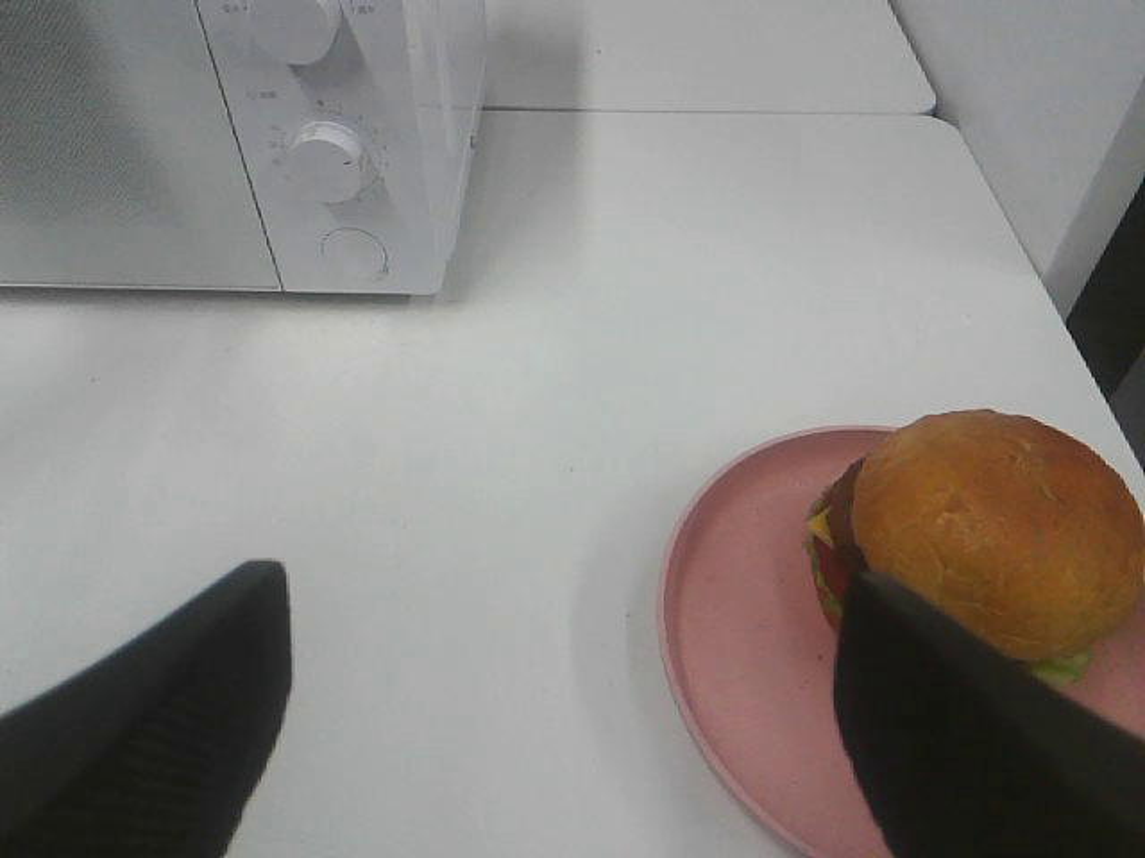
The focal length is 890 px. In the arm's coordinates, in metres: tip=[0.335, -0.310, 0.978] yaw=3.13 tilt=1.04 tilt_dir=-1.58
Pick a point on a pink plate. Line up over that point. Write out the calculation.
Pink plate: at (734, 664)
Where the gripper would land: below the picture
Error right in the picture ≈ 0.071 m
Error up in the picture ≈ 0.088 m
Picture right, in the arm's axes = (cos(yaw), sin(yaw)) = (cos(3.13), sin(3.13)) = (-1.000, 0.012)
Picture up, in the arm's axes = (-sin(yaw), cos(yaw)) = (-0.012, -1.000)
Move = error right × picture right + error up × picture up = 0.071 × (-1.000, 0.012) + 0.088 × (-0.012, -1.000) = (-0.072, -0.087) m
Goal = tip + move = (0.335, -0.310) + (-0.072, -0.087) = (0.263, -0.397) m
Distance to move = √((-0.072)² + (-0.087)²) = 0.113 m
Already lined up (within 0.02 m)? 0.113 ≥ 0.02, so no
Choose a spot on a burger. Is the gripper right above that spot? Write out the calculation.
Burger: at (993, 538)
Where the gripper would land: below the picture
Error right in the picture ≈ 0.145 m
Error up in the picture ≈ 0.099 m
Picture right, in the arm's axes = (cos(yaw), sin(yaw)) = (cos(3.13), sin(3.13)) = (-1.000, 0.012)
Picture up, in the arm's axes = (-sin(yaw), cos(yaw)) = (-0.012, -1.000)
Move = error right × picture right + error up × picture up = 0.145 × (-1.000, 0.012) + 0.099 × (-0.012, -1.000) = (-0.146, -0.097) m
Goal = tip + move = (0.335, -0.310) + (-0.146, -0.097) = (0.189, -0.407) m
Distance to move = √((-0.146)² + (-0.097)²) = 0.175 m
Lined up (within 0.02 m)? 0.175 ≥ 0.02, so no
